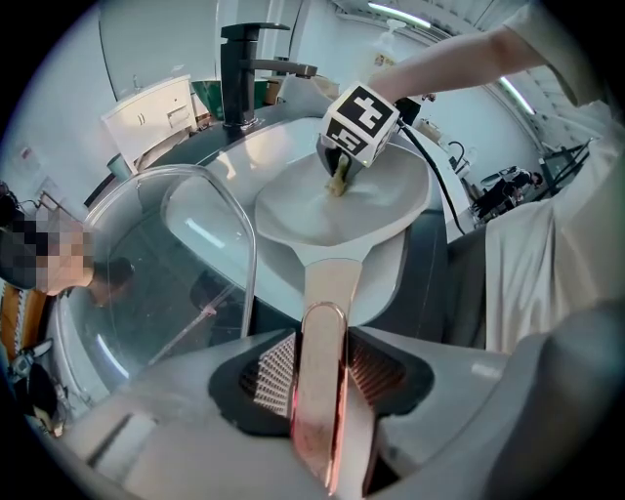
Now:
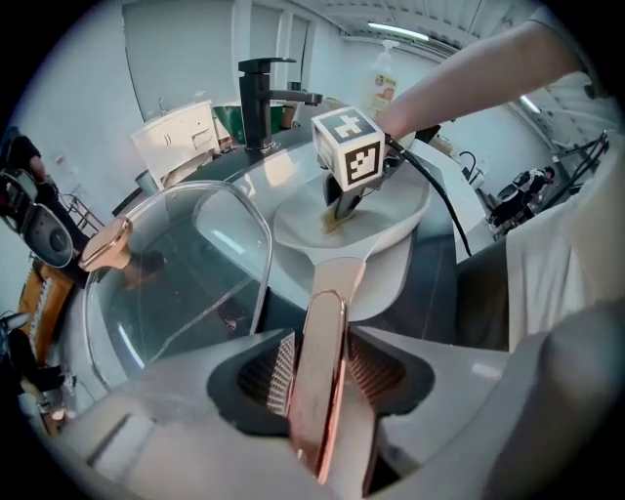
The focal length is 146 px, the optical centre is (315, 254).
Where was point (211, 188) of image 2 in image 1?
[182, 174]
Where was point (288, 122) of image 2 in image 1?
[272, 98]
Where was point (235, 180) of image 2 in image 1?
[210, 162]
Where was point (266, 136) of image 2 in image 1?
[248, 109]
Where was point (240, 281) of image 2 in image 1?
[223, 286]
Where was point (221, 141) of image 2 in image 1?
[198, 118]
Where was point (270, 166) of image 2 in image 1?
[251, 144]
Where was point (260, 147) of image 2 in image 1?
[240, 124]
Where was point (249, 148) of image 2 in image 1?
[227, 125]
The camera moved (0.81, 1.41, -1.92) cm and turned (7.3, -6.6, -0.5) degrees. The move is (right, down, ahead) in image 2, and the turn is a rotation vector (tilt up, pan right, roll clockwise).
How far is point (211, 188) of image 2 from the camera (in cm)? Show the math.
Match in image 1: (182, 174)
Lens distortion: too large to triangulate
Depth: about 18.8 cm
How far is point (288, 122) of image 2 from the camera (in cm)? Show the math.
Match in image 1: (272, 98)
Lens distortion: too large to triangulate
Depth: about 217.0 cm
